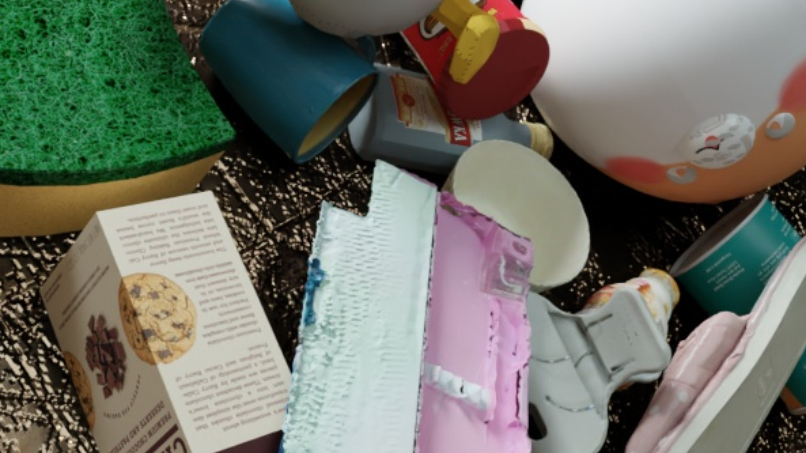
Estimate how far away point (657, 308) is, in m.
0.873
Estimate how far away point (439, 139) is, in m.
0.904
